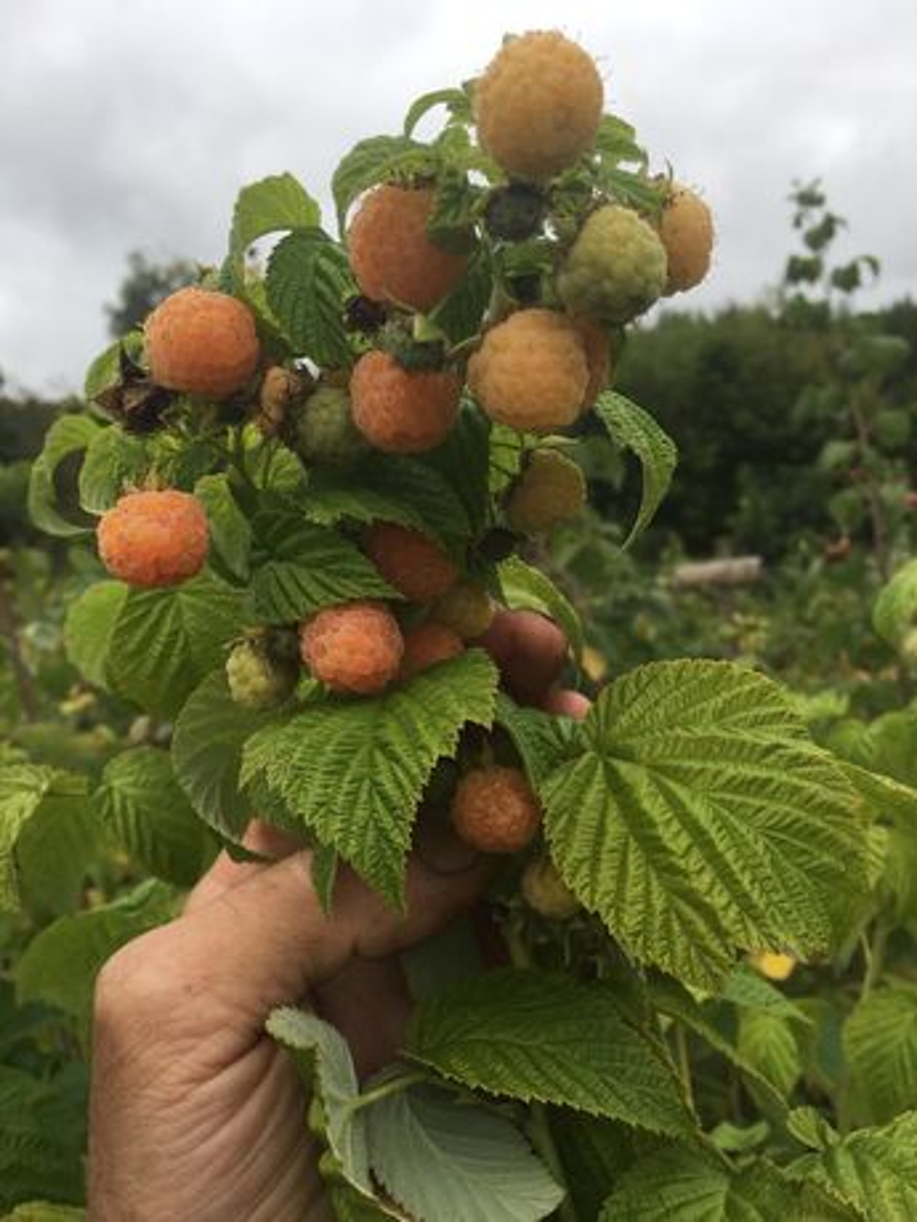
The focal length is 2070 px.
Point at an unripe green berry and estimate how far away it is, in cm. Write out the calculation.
Pixel: (612, 266)
Opposite edges: (591, 314), (636, 213)
Size in pixels = √((636 − 591)² + (314 − 213)²) = 111 px
Real size ≈ 1.7 cm
Distance from the camera = focal length × real size ÷ size in pixels = 2070 × 1.7 ÷ 111 = 31.7 cm
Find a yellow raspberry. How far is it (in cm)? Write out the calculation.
Pixel: (538, 104)
Opposite edges: (524, 176), (554, 30)
Size in pixels = √((554 − 524)² + (176 − 30)²) = 149 px
Real size ≈ 2.3 cm
Distance from the camera = focal length × real size ÷ size in pixels = 2070 × 2.3 ÷ 149 = 32.0 cm
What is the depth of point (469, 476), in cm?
37.3
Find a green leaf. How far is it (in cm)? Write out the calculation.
Pixel: (703, 822)
Opposite edges: (596, 702), (819, 952)
Size in pixels = √((819 − 596)² + (952 − 702)²) = 335 px
Real size ≈ 5.8 cm
Distance from the camera = focal length × real size ÷ size in pixels = 2070 × 5.8 ÷ 335 = 35.8 cm
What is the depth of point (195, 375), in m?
0.354
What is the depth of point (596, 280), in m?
0.325
